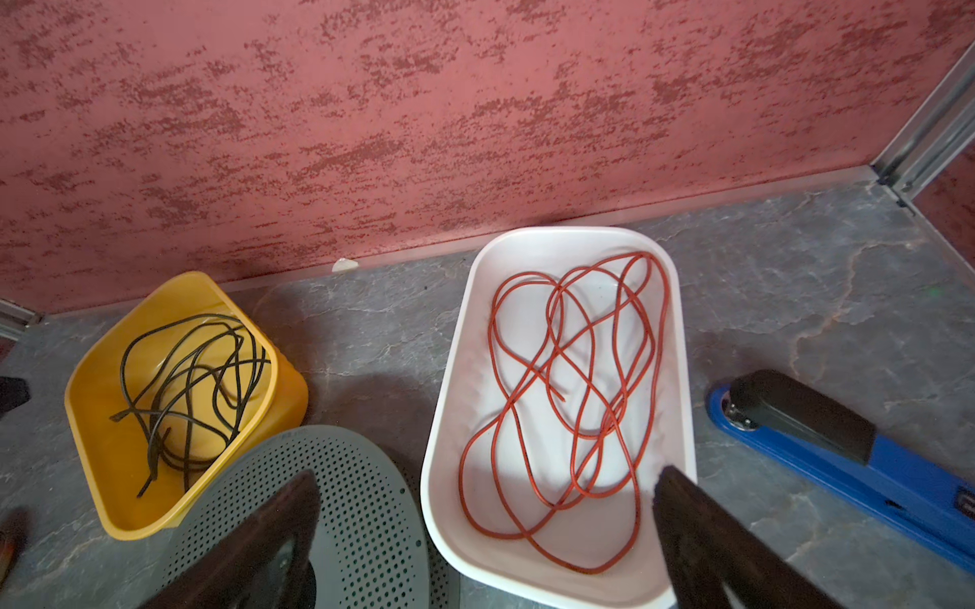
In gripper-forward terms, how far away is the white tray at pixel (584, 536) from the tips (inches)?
Around 3.2 inches to go.

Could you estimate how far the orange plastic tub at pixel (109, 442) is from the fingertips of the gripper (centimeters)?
It's 43.1 centimeters.

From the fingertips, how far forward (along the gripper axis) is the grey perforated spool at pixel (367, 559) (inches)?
2.3 inches from the fingertips.

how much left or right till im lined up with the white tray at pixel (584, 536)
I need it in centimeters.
About 7.4 centimeters right, I think.

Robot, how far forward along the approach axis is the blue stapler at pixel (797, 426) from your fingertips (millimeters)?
About 85 millimeters along the axis.

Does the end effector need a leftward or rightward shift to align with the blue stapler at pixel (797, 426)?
Right, I think.

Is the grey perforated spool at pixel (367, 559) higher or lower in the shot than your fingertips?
In the shot, the grey perforated spool at pixel (367, 559) appears lower than the fingertips.

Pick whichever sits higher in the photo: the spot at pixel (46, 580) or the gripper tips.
The gripper tips are higher in the photo.

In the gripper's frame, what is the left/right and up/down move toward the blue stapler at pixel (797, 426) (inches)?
To center the blue stapler at pixel (797, 426) on the tool axis, the gripper moves 7.4 inches right and 2.7 inches down.

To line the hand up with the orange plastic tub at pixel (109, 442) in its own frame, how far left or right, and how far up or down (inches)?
Move the gripper 13.8 inches left and 7.0 inches down.

